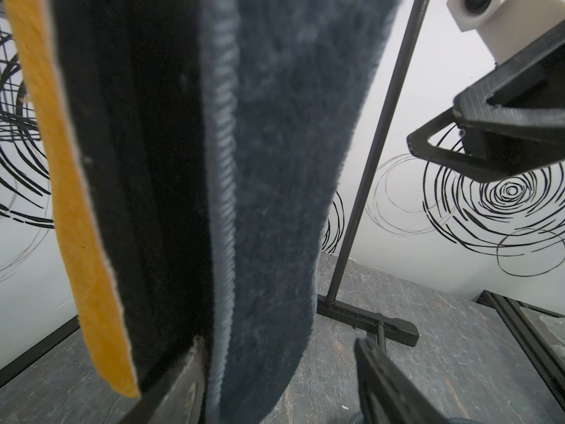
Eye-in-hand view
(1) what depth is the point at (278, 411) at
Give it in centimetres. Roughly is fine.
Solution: 29 centimetres
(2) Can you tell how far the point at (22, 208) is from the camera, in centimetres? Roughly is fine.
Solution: 30 centimetres
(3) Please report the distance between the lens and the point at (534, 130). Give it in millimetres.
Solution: 128 millimetres
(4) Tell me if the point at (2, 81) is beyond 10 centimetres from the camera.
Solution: yes
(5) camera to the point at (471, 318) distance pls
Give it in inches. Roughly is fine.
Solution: 20 inches
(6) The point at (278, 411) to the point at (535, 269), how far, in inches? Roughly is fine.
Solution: 25 inches
